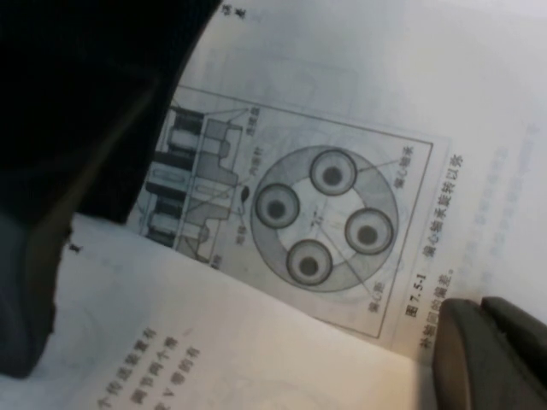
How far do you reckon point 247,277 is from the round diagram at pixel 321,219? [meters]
0.025 metres
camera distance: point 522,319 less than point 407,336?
yes
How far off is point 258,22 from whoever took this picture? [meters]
0.144 metres
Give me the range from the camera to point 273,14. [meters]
0.144 metres
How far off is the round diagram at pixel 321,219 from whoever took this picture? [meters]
0.134 metres
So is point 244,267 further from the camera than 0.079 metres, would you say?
yes
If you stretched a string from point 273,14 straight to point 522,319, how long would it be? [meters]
0.100 metres
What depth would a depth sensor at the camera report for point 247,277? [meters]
0.137 metres
